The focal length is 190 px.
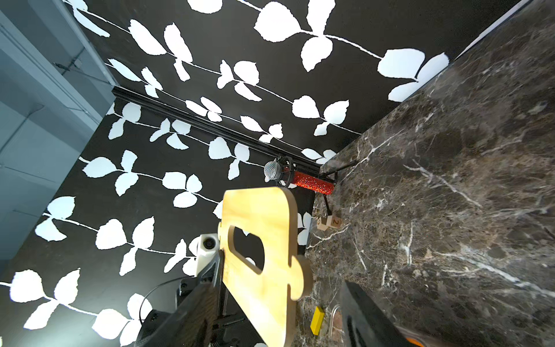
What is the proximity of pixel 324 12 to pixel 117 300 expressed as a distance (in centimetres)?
97.0

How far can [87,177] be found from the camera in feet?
2.33

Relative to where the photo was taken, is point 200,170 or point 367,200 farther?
point 200,170

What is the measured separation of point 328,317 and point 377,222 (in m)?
0.27

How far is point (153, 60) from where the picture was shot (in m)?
0.63

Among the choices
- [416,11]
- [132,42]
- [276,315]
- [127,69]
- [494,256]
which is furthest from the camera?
[127,69]

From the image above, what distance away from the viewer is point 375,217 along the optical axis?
17.94 inches

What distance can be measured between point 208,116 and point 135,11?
0.37 meters

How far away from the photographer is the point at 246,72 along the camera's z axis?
1.879 ft

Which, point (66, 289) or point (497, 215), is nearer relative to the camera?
point (497, 215)

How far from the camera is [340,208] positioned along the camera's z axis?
623 mm

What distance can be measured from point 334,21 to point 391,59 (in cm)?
15.2

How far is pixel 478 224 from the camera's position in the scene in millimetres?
262

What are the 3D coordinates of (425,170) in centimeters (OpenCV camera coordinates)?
(28.4, -1.4, 36.5)

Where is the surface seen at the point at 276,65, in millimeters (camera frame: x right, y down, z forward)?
(3, -286, 528)

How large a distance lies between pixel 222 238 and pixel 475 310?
32.9 cm

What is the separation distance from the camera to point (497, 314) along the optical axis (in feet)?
0.72

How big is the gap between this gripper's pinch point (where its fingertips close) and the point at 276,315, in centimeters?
5.8

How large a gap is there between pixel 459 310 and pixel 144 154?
37.97 inches

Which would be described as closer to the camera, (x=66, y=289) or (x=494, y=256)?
(x=494, y=256)

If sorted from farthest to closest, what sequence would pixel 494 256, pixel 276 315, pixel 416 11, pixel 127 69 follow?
1. pixel 127 69
2. pixel 416 11
3. pixel 494 256
4. pixel 276 315

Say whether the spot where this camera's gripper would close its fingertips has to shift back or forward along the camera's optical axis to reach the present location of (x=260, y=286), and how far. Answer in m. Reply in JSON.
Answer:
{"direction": "forward", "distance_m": 0.065}

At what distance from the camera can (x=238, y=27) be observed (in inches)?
18.26

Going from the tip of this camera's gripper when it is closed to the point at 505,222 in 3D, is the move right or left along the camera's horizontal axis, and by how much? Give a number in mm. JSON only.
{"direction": "right", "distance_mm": 282}

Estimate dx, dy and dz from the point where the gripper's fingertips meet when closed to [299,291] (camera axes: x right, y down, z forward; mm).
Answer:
(15, 14, 24)

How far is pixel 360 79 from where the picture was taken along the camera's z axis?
0.50 meters

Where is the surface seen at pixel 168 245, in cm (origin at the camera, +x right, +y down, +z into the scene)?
(-39.8, 23.3, 72.4)
